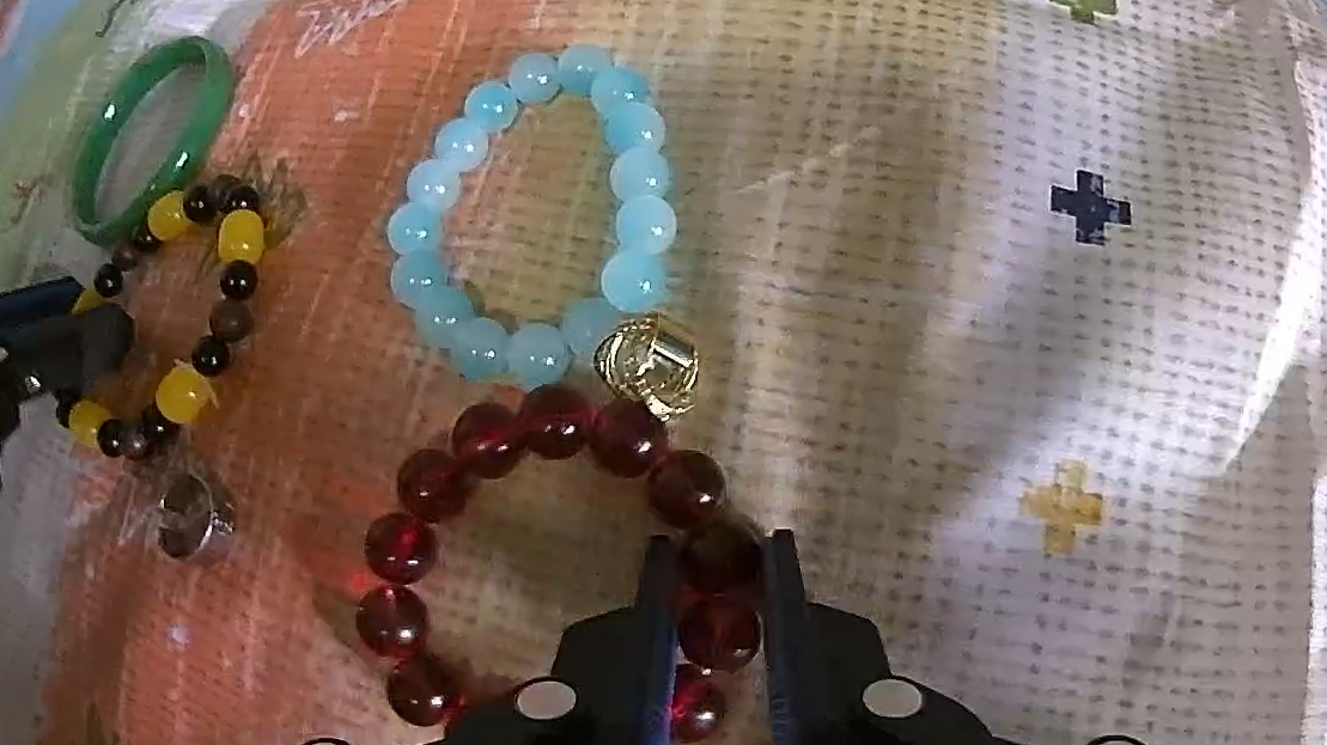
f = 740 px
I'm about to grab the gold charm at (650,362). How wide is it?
I'd estimate 1.9 centimeters.
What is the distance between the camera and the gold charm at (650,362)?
It's roughly 12.8 centimeters from the lens.
